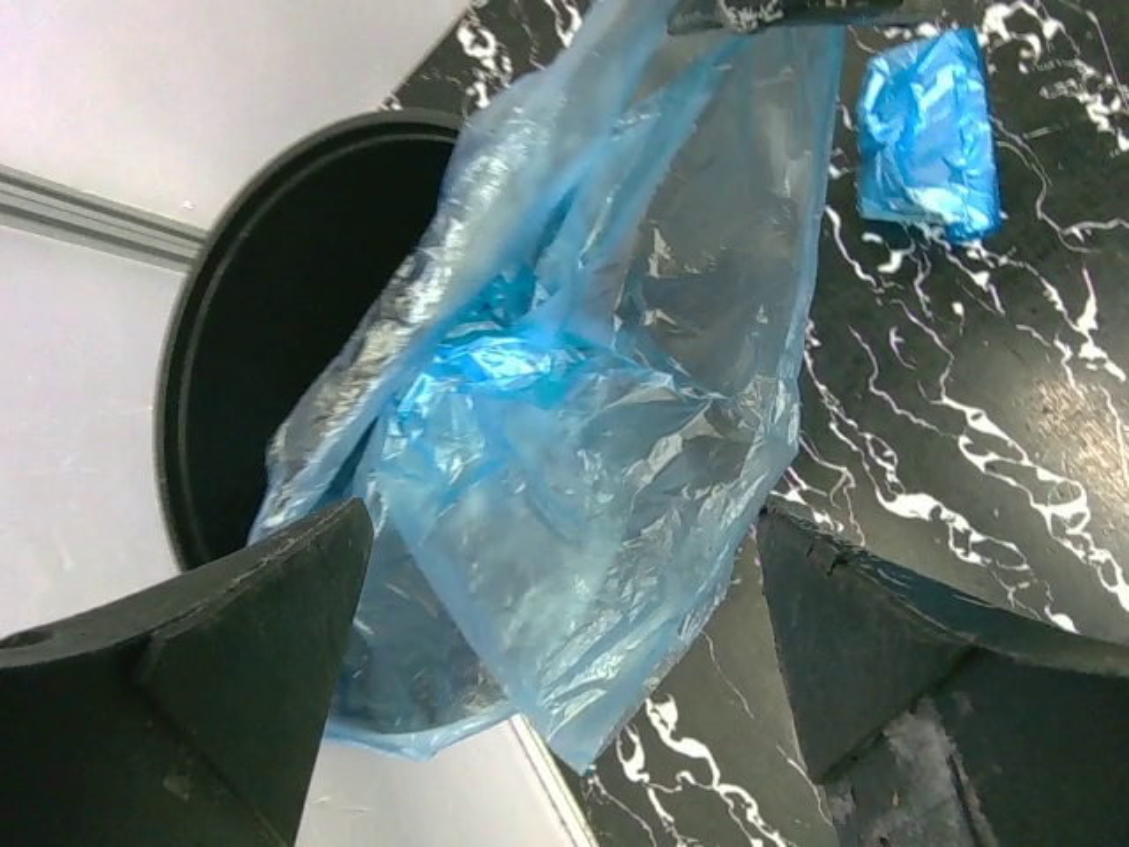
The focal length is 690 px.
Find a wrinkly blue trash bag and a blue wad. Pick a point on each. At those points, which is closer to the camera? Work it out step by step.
Wrinkly blue trash bag: at (927, 145), depth ≈ 39.1 cm
Blue wad: at (558, 406), depth ≈ 21.1 cm
Depths: 21.1 < 39.1
Closer: blue wad
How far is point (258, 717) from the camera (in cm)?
9.9
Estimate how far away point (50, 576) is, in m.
0.37
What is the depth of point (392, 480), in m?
0.23
